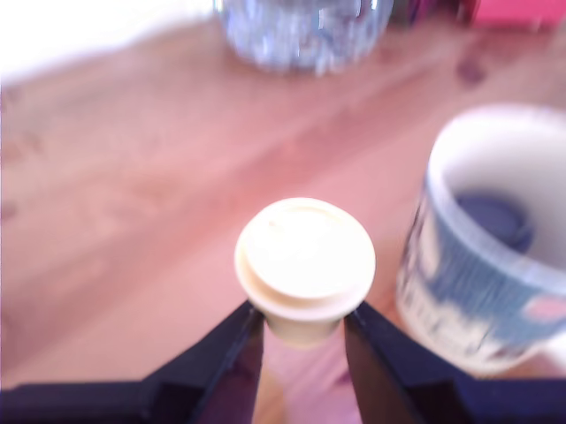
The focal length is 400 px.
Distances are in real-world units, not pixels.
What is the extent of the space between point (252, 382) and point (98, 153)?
21.0 cm

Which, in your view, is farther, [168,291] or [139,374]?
[168,291]

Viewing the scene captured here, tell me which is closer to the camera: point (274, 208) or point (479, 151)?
point (274, 208)

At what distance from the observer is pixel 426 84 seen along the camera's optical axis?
1.055 feet

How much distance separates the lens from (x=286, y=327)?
4.21 inches

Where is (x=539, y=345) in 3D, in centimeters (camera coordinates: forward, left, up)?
(15.5, -9.8, -5.1)

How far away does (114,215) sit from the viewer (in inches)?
9.01

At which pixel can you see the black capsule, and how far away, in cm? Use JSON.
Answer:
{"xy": [495, 219], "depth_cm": 17.8}

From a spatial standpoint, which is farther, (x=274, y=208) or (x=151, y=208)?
(x=151, y=208)

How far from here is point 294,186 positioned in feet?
0.809

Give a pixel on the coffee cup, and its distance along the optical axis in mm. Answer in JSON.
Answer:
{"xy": [490, 291], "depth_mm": 133}

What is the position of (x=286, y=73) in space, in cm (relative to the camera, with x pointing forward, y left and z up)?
(32.7, 0.0, 11.6)

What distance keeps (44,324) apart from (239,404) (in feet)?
0.455

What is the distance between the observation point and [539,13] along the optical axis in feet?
1.247

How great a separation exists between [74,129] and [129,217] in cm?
9.5

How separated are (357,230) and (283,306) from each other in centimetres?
3.0

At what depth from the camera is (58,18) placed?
1.033 feet

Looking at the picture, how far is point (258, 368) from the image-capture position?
4.43 inches

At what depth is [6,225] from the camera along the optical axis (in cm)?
22.2

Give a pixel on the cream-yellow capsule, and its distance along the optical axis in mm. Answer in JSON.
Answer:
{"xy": [306, 265], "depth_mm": 103}
